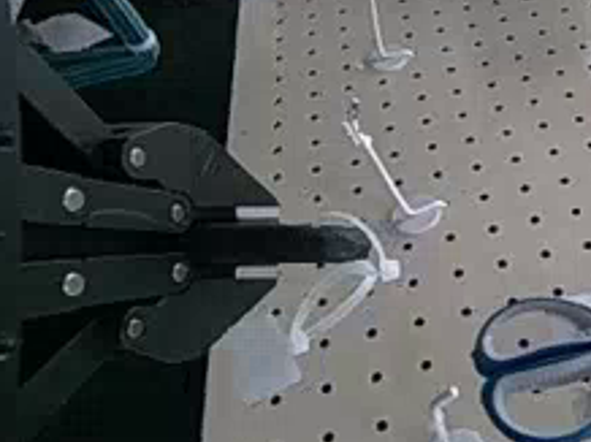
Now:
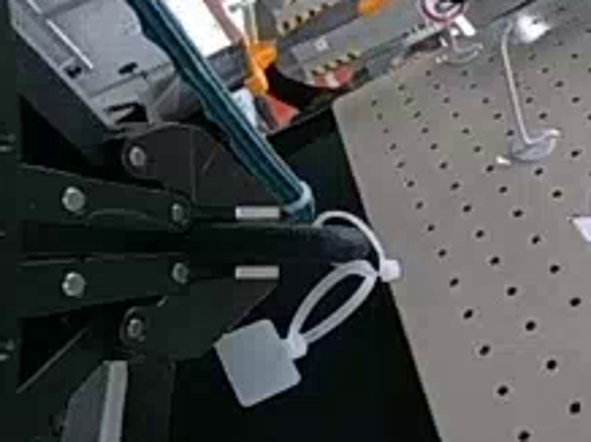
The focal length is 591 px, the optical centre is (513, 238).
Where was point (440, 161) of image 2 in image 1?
[311, 47]
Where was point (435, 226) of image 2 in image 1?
[282, 100]
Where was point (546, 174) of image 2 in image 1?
[386, 86]
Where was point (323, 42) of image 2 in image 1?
out of view
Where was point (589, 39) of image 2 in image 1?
out of view
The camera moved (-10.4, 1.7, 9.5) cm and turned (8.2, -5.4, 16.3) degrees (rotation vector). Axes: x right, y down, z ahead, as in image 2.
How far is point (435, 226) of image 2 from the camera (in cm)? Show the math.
Same point in image 1: (282, 100)
Lens distortion: small
Corrected for the turn = (282, 100) rotated by (-8.2, 5.4, -16.3) degrees = (330, 248)
Shift in x = 330 - 435 = -105 px
Pixels from centre = 330 - 513 = -183 px
Depth = (focal length * move right - pixels from centre * move ahead) / shift = (591 * (-10.4) - (-183) * 9.5) / (-105) = (-6146.4 - (-1738.5)) / (-105) = -4407.9 / (-105) = 42.0 cm
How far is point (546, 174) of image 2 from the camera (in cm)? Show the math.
Same point in image 1: (386, 86)
Lens distortion: small
Corrected for the turn = (386, 86) rotated by (-8.2, 5.4, -16.3) degrees = (421, 206)
Shift in x = 421 - 546 = -125 px
Pixels from centre = 421 - 513 = -92 px
Depth = (focal length * move right - pixels from centre * move ahead) / shift = (591 * (-10.4) - (-92) * 9.5) / (-125) = (-6146.4 - (-874)) / (-125) = -5272.4 / (-125) = 42.2 cm
